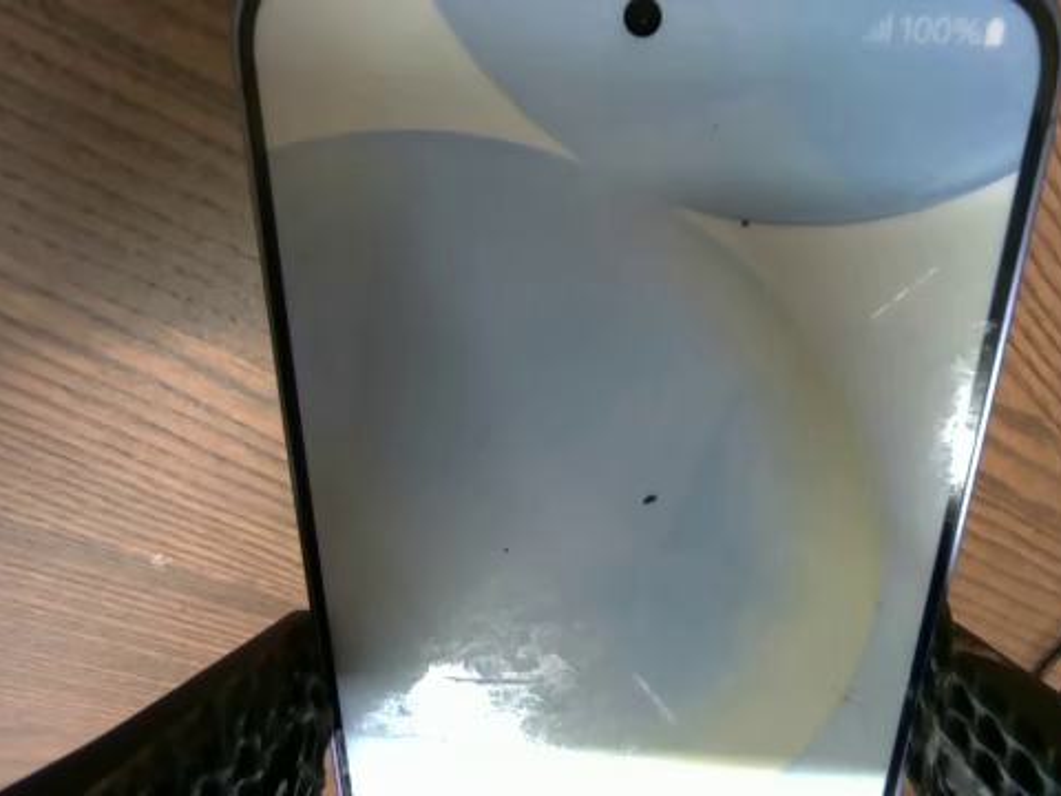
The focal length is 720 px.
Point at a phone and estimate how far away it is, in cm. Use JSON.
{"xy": [644, 220], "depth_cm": 6.6}
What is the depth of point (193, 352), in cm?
16.0
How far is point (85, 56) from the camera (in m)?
0.122
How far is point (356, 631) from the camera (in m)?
0.083
